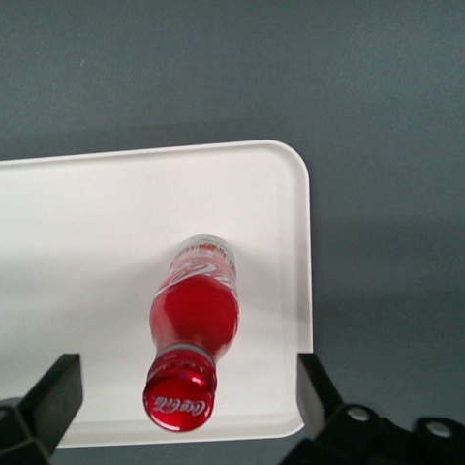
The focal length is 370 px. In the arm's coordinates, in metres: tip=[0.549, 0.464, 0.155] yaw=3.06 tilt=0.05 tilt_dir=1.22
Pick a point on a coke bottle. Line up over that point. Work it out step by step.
Coke bottle: at (192, 328)
Spot straight below the gripper: (185, 361)
Gap right in the picture: about 0.002 m
Gap up in the picture: about 0.003 m
Picture right, in the arm's axes = (cos(yaw), sin(yaw)) = (cos(3.06), sin(3.06)) = (-0.997, 0.082)
Picture up, in the arm's axes = (-sin(yaw), cos(yaw)) = (-0.082, -0.997)
Move = gap right * picture right + gap up * picture up = 0.002 * (-0.997, 0.082) + 0.003 * (-0.082, -0.997) = (-0.002, -0.003) m
New position = tip + move = (0.549, 0.464) + (-0.002, -0.003) = (0.547, 0.461) m
Distance to move = sqrt((-0.002)^2 + (-0.003)^2) = 0.004 m
Lined up before moving (within 0.02 m)? 0.004 < 0.02, so yes
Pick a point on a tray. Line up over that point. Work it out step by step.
Tray: at (11, 263)
Spot straight below the gripper: (185, 361)
Gap right in the picture: about -0.165 m
Gap up in the picture: about 0.001 m
Picture right, in the arm's axes = (cos(yaw), sin(yaw)) = (cos(3.06), sin(3.06)) = (-0.997, 0.082)
Picture up, in the arm's axes = (-sin(yaw), cos(yaw)) = (-0.082, -0.997)
Move = gap right * picture right + gap up * picture up = -0.165 * (-0.997, 0.082) + 0.001 * (-0.082, -0.997) = (0.164, -0.015) m
New position = tip + move = (0.549, 0.464) + (0.164, -0.015) = (0.713, 0.449) m
Distance to move = sqrt(0.164^2 + (-0.015)^2) = 0.165 m
Lined up before moving (within 0.02 m)? 0.165 >= 0.02, so no
